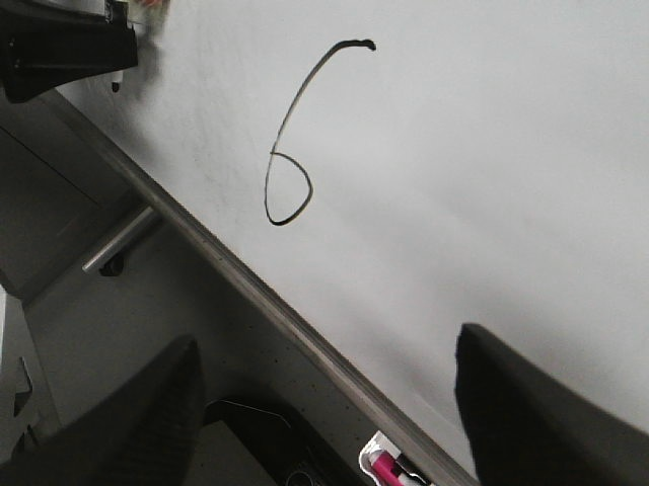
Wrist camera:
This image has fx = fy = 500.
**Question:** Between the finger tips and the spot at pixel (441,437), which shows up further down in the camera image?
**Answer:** the spot at pixel (441,437)

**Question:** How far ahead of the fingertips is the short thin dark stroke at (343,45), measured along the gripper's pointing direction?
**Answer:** 149 millimeters

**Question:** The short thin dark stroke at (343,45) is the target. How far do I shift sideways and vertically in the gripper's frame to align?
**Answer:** right 8 millimeters, up 71 millimeters

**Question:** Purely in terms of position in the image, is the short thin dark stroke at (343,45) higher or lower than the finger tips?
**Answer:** higher

